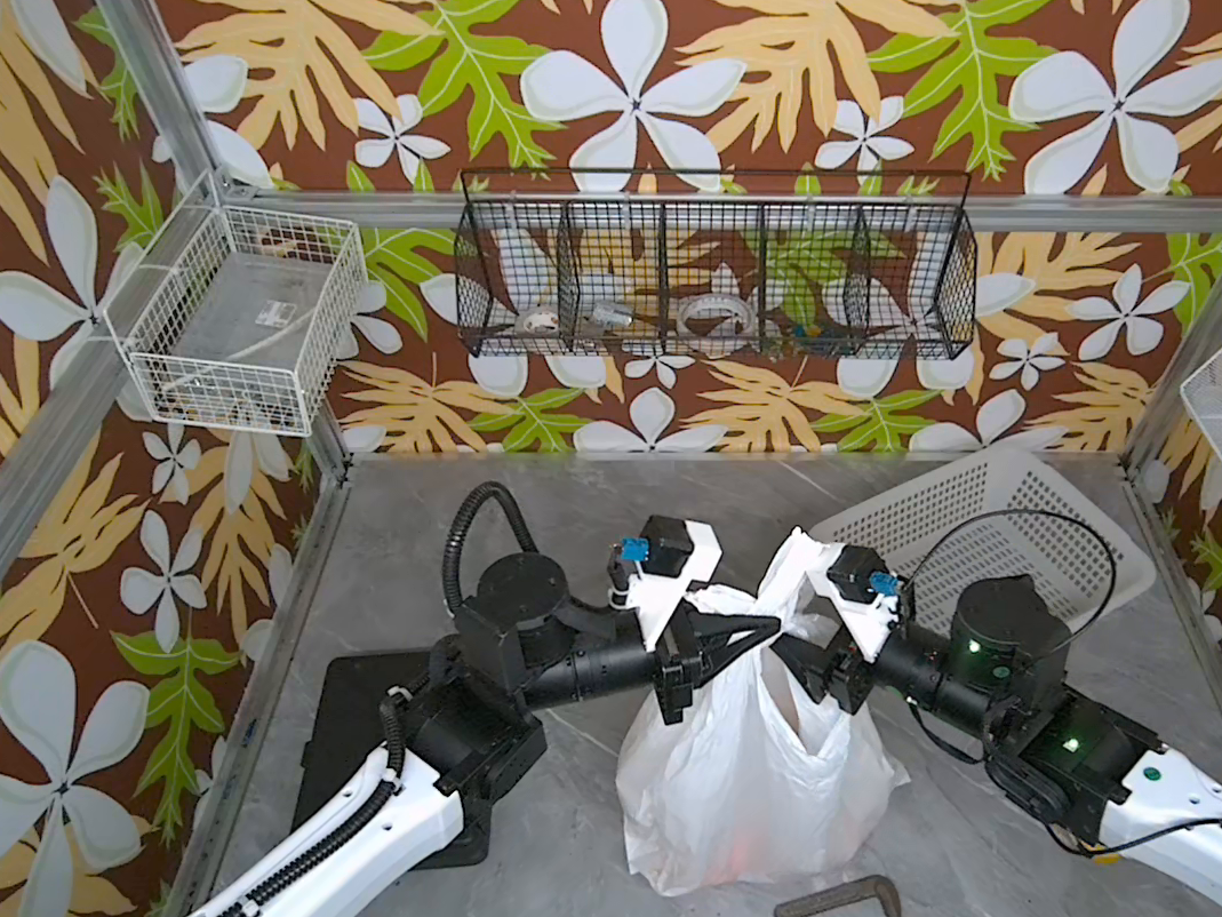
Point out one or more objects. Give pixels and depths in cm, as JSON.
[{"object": "black wire basket", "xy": [609, 261], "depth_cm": 100.9}]
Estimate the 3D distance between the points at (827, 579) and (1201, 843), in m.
0.27
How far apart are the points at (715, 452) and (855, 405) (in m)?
0.22
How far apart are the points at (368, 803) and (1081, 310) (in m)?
1.01
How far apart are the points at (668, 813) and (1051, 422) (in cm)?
86.3
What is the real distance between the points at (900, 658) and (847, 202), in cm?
55.7
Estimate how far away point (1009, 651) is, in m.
0.53
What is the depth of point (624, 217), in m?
0.94
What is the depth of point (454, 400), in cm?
119.2
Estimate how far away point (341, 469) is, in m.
1.25
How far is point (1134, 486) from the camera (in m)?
1.26
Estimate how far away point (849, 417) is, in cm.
121.6
